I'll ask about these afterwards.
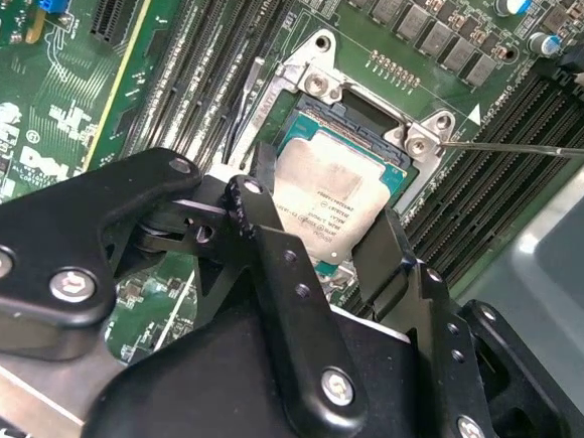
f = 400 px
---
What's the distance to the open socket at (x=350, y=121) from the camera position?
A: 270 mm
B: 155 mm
B
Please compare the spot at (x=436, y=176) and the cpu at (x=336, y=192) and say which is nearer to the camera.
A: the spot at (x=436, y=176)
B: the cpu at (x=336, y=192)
B
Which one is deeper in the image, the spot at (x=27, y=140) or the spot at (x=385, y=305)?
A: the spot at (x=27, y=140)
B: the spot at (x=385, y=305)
A
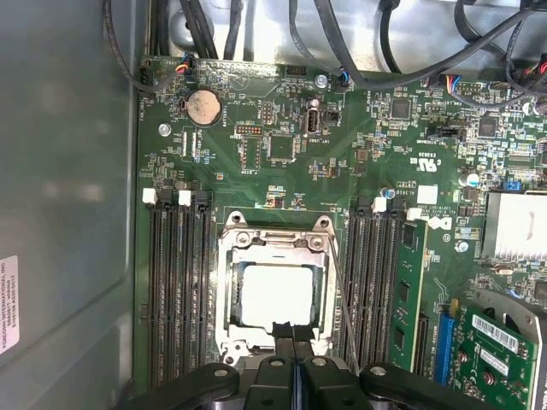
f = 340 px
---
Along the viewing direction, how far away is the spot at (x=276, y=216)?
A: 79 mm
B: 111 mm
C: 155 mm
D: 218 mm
D
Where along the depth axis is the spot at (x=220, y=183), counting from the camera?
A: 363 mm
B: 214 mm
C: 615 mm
B
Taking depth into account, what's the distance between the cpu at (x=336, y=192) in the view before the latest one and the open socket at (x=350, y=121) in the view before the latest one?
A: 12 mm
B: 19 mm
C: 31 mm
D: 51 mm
C
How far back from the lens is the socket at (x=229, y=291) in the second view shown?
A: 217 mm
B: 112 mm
A
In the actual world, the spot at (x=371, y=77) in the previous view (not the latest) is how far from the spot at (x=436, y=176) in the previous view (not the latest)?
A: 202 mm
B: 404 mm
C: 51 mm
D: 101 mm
C
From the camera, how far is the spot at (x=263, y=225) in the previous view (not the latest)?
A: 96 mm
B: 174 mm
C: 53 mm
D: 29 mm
A
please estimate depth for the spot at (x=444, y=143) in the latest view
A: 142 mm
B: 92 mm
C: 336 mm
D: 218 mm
D
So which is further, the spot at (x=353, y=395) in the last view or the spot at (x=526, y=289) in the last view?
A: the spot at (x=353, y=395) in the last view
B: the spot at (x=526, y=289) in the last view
B
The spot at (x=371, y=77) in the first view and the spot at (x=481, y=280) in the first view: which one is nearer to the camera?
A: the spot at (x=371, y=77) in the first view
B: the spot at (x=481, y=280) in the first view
A
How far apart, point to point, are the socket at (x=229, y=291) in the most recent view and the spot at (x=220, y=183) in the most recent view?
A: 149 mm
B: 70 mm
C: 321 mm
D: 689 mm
B
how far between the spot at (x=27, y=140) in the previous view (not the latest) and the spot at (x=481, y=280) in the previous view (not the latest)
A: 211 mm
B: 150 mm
A
